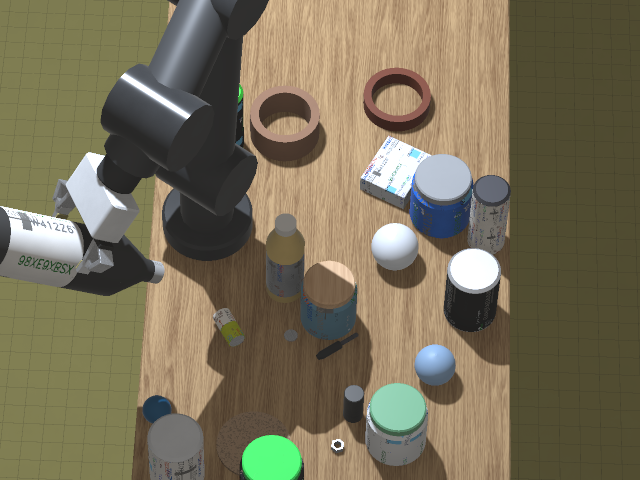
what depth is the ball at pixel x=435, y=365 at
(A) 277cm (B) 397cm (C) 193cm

(B)

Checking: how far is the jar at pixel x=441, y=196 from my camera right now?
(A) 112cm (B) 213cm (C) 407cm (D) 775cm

(C)

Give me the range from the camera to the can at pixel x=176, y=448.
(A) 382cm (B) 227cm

(A)

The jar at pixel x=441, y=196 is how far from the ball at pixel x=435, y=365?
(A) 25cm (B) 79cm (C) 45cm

(A)

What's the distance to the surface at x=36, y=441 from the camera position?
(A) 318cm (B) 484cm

(B)

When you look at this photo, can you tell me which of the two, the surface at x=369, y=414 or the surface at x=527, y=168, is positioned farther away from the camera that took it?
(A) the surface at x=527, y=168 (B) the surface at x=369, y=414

(A)

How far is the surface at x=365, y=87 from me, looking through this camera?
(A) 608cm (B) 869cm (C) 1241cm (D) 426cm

(D)

